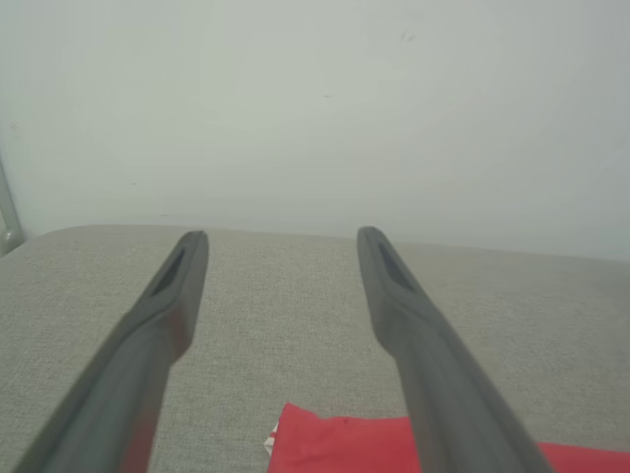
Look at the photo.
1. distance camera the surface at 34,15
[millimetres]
517
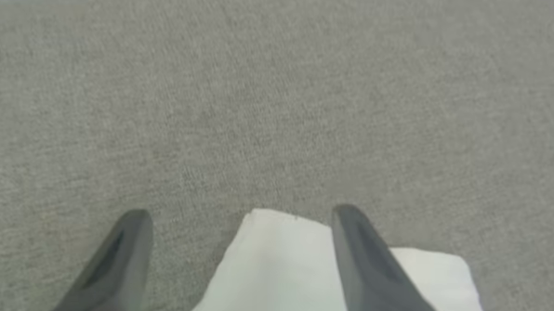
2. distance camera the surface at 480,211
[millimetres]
208
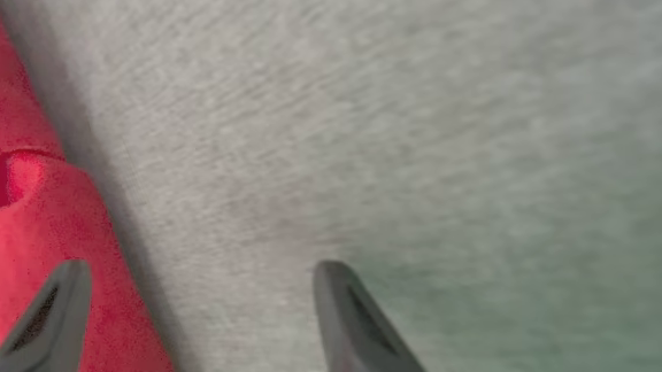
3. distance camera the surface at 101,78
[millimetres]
141
